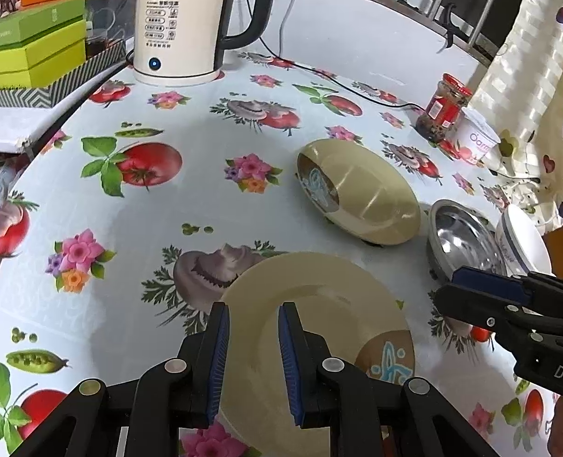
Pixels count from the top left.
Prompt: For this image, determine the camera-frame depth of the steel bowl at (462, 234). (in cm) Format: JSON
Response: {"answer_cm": 29.8}

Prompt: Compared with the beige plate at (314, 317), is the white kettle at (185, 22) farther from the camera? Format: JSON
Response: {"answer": true}

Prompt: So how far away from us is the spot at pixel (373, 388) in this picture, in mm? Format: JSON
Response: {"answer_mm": 74}

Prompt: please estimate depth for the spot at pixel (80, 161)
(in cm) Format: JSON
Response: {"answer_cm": 23.4}

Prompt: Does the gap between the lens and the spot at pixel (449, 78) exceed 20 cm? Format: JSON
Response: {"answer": true}

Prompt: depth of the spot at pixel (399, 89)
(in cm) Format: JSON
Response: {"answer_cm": 66.5}

